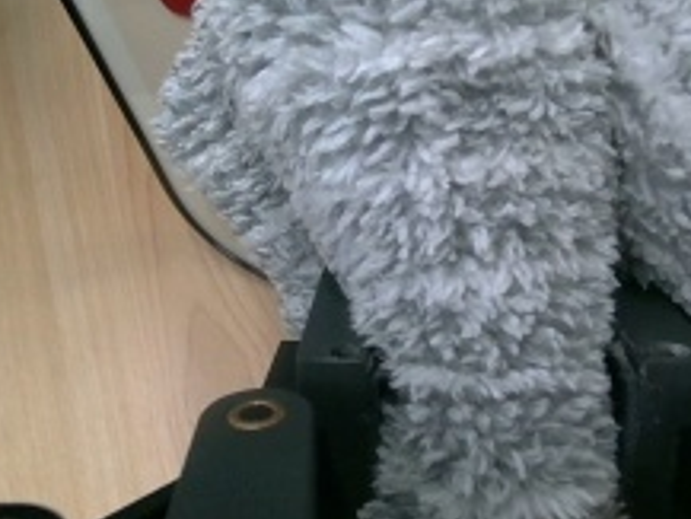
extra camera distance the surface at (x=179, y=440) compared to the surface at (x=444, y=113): 12.6 cm
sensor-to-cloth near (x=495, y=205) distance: 7.6 cm
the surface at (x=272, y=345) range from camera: 20.3 cm
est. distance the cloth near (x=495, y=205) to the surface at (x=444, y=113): 1.2 cm
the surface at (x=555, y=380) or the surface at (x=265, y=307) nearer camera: the surface at (x=555, y=380)
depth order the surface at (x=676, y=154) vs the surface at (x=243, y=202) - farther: the surface at (x=243, y=202)
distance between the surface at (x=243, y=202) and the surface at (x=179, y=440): 12.5 cm
